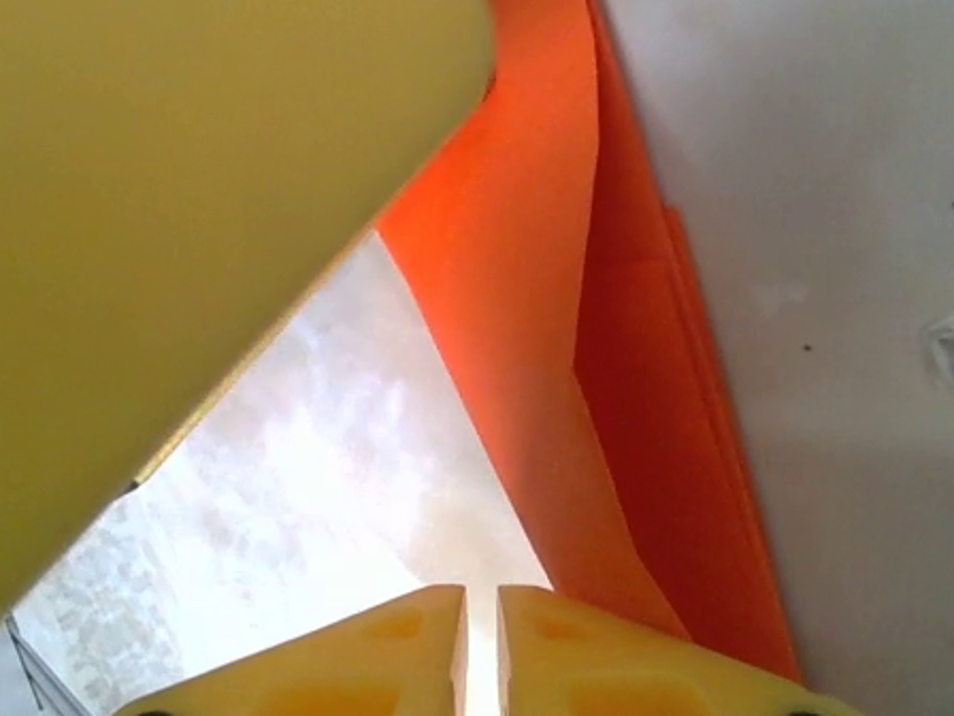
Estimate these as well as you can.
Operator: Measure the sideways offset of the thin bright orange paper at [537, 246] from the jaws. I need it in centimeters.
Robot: Right 0.5cm
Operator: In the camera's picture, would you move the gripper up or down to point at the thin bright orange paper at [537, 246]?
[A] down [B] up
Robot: [B] up
